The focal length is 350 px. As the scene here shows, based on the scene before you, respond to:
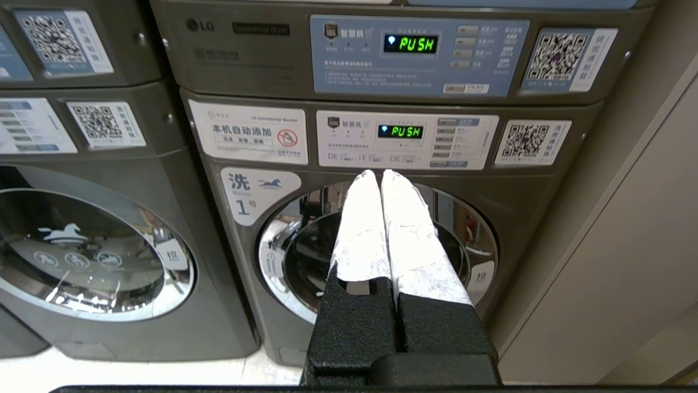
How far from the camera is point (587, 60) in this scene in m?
0.483

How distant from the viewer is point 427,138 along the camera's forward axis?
0.564 m

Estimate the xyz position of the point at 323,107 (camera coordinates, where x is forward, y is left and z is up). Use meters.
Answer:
(0.534, 0.041, 0.135)

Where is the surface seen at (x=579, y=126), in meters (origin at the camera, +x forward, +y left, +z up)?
(0.558, -0.364, 0.111)

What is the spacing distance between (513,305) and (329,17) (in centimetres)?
85.4

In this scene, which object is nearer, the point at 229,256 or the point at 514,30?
the point at 514,30

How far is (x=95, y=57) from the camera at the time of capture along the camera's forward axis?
0.521m

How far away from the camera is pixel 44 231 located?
2.562ft

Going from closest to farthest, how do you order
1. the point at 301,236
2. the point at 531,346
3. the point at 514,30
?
1. the point at 514,30
2. the point at 301,236
3. the point at 531,346

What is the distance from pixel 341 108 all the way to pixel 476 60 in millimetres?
200

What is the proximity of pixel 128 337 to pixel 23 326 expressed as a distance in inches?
14.49

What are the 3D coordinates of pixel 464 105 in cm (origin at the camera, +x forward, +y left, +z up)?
(52.6, -16.9, 13.6)

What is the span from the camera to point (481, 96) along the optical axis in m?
0.514

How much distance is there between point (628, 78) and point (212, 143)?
2.215ft

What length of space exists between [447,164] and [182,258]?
0.643m

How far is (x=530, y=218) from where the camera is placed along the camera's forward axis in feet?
2.299

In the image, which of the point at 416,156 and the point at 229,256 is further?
the point at 229,256

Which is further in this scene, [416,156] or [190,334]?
[190,334]

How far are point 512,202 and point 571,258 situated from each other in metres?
0.234

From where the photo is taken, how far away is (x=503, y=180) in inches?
24.77

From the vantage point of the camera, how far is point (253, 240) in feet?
2.503

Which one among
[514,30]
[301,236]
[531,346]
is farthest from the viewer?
[531,346]

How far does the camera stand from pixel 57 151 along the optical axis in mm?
623
